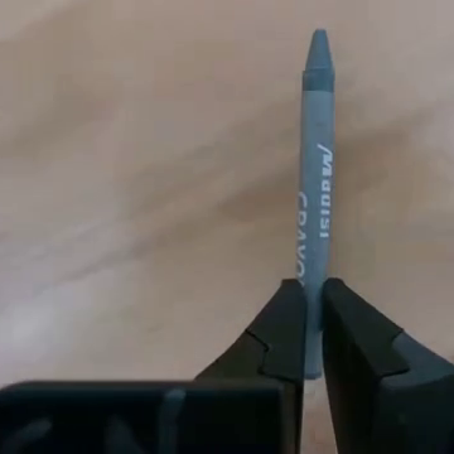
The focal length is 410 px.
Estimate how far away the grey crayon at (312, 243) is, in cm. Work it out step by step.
Physical size ≈ 8.3 cm
Edges: (307, 379), (322, 31)
Apparent size = √((322 - 307)² + (379 - 31)²) = 348 px
Depth = focal length · physical size / apparent size = 410 · 8.3 / 348 = 9.8 cm
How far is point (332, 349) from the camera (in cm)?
8.0
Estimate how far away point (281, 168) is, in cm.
11.2
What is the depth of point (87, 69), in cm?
10.8
